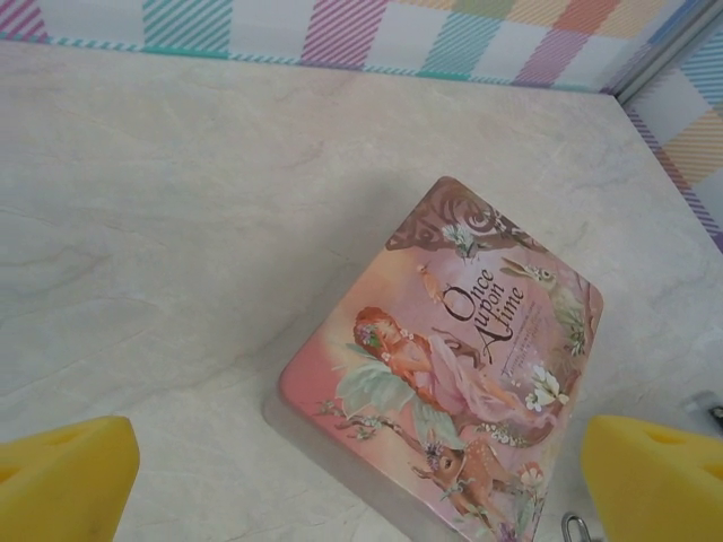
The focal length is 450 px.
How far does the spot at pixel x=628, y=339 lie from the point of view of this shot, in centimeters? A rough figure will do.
The spot at pixel x=628, y=339 sits about 49cm away.
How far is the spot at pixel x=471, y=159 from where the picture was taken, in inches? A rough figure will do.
It's 22in away.
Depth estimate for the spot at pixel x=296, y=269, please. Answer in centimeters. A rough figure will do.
Depth: 39cm.
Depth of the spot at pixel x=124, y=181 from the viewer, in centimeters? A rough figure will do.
Its depth is about 38cm.
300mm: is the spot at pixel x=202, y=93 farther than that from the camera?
yes
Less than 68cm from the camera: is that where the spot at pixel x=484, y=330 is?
yes
